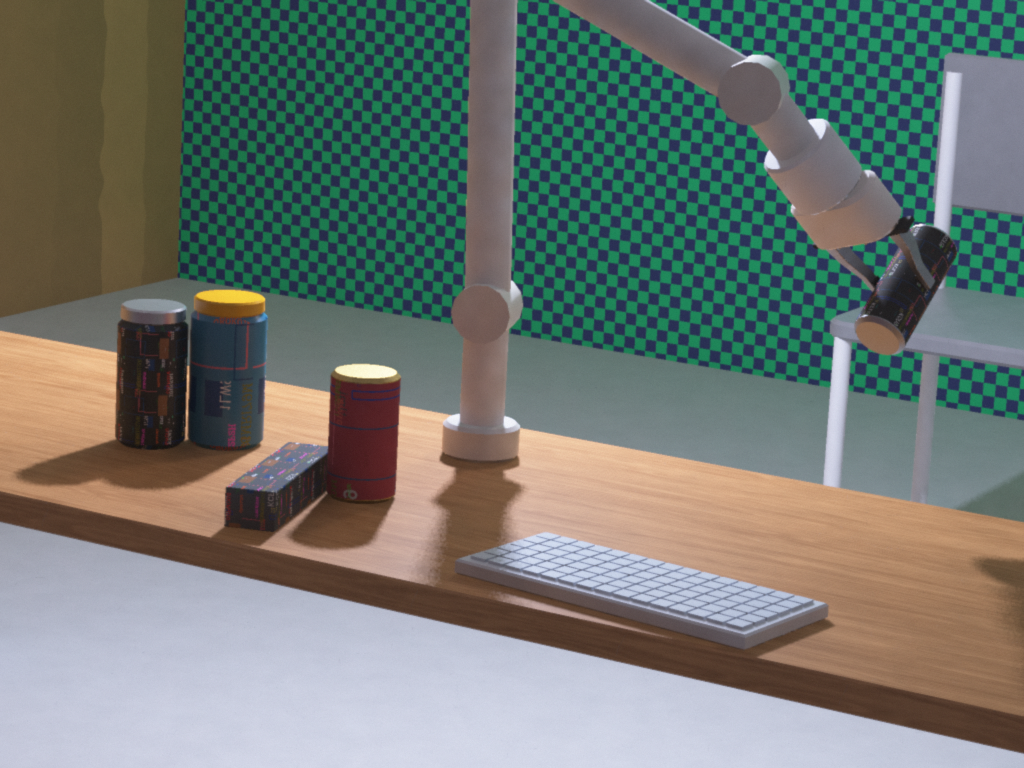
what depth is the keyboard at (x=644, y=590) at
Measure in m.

2.54 metres

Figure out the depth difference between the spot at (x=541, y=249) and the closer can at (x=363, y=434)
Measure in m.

3.84 metres

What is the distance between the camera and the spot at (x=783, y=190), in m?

2.84 metres

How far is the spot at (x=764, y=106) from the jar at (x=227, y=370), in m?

0.61 metres

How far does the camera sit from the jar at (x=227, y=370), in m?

2.98 metres

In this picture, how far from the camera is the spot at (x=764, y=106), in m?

2.77 metres

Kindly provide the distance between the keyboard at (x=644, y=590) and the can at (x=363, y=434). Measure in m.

0.39 metres

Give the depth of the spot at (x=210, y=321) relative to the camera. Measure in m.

2.97 metres

